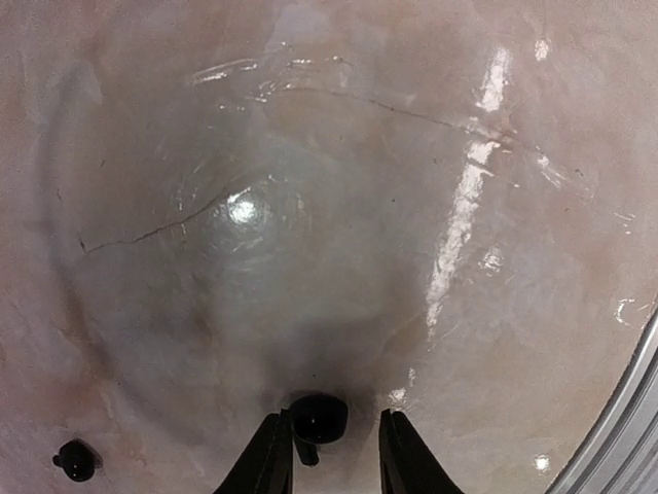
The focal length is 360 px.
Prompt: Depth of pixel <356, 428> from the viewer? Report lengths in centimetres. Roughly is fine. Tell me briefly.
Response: The camera sees pixel <356, 428> at a depth of 11 cm.

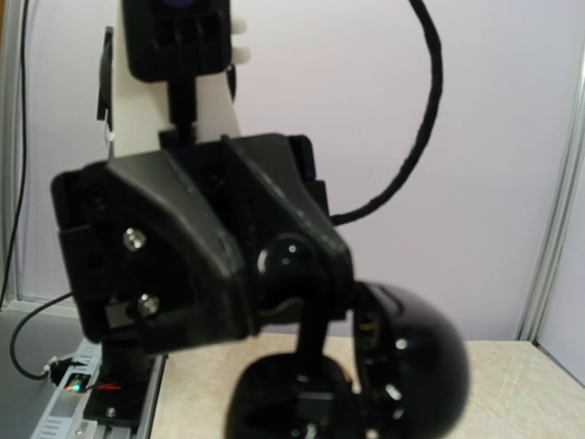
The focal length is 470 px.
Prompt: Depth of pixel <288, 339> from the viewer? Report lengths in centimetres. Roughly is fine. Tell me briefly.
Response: The camera sees pixel <288, 339> at a depth of 79 cm.

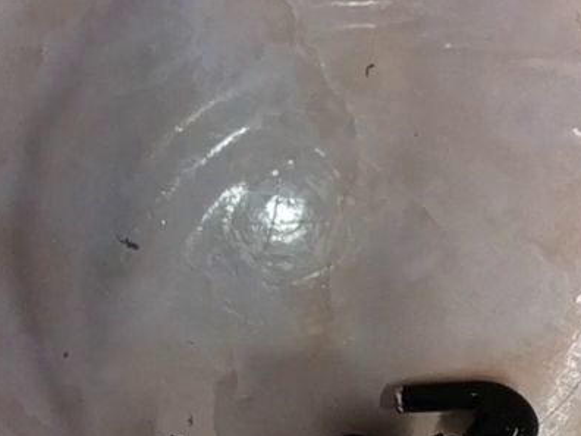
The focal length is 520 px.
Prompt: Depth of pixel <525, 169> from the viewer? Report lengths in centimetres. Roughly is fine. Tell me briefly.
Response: The camera sees pixel <525, 169> at a depth of 10 cm.

